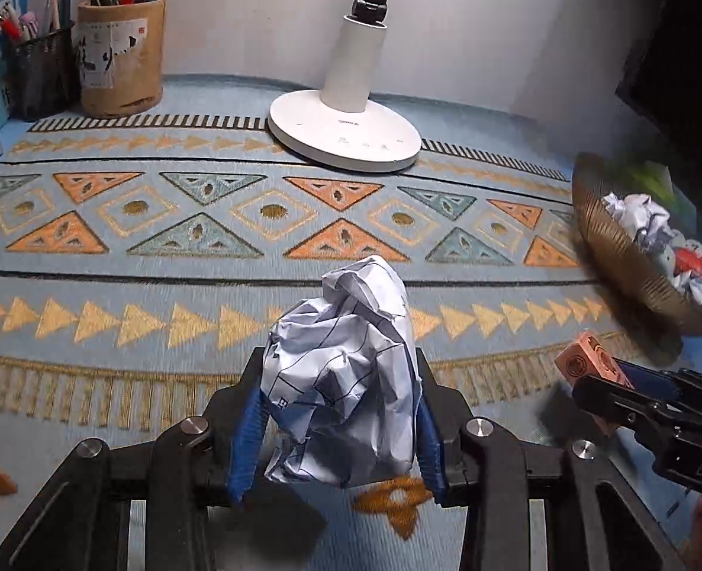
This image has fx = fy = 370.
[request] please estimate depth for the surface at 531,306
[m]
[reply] Approximately 0.256m
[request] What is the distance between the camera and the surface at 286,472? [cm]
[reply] Approximately 10.2cm
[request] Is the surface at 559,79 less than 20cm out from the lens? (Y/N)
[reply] N
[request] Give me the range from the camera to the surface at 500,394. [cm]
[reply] Approximately 19.9cm
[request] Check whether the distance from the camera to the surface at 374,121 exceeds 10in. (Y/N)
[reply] Y
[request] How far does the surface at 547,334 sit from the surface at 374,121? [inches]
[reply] Approximately 10.6in
